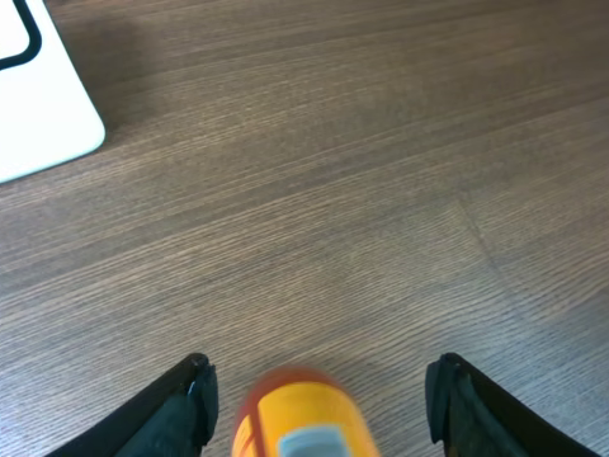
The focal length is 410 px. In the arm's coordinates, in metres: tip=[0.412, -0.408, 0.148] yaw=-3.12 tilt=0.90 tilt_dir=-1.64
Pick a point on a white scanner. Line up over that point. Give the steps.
White scanner: at (12, 122)
Where the gripper would land: (291, 402)
Gap right in the image ≈ -0.170 m
Gap up in the image ≈ 0.143 m
Image right, in the arm's axes = (cos(yaw), sin(yaw)) = (cos(-3.12), sin(-3.12)) = (-1.000, -0.022)
Image up, in the arm's axes = (-sin(yaw), cos(yaw)) = (0.022, -1.000)
Move = gap right × image right + gap up × image up = -0.170 × (-1.000, -0.022) + 0.143 × (0.022, -1.000) = (0.173, -0.139) m
New position = tip + move = (0.412, -0.408) + (0.173, -0.139) = (0.585, -0.547) m
Length of the move = √(0.173² + (-0.139)²) = 0.222 m
Lined up before moving (within 0.02 m)? 0.222 ≥ 0.02, so no
